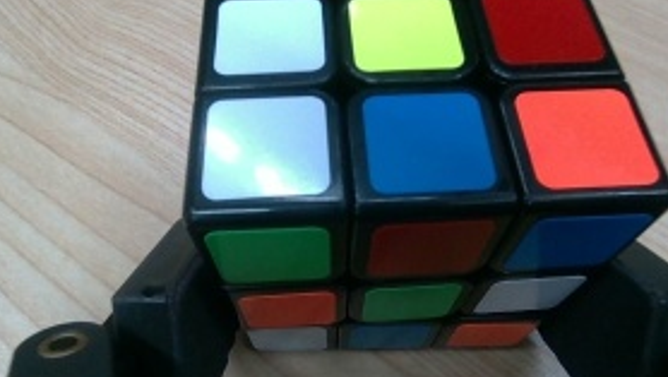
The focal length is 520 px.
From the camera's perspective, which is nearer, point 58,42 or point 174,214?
point 174,214

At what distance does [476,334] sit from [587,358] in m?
0.020

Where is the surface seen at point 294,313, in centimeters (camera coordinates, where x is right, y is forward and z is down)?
(-0.6, 7.3, 1.8)

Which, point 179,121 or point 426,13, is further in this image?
point 179,121

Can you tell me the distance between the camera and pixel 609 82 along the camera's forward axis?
0.197ft

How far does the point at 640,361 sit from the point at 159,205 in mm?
99

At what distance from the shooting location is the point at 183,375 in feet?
0.211

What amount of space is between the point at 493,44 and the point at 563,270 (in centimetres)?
2.9

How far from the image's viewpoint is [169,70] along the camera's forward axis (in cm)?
14.5

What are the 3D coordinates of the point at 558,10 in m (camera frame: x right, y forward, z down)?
(0.028, 0.066, -0.022)

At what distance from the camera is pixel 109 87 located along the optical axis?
0.140 m

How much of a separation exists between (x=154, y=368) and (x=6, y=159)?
0.297ft

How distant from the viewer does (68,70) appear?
14.4 cm

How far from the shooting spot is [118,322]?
63 millimetres

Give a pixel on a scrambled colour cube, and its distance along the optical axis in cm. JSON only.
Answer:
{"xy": [404, 138], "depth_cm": 5.6}

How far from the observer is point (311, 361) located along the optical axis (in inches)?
4.02

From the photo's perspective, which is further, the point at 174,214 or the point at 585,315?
the point at 174,214

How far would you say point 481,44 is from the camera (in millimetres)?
63
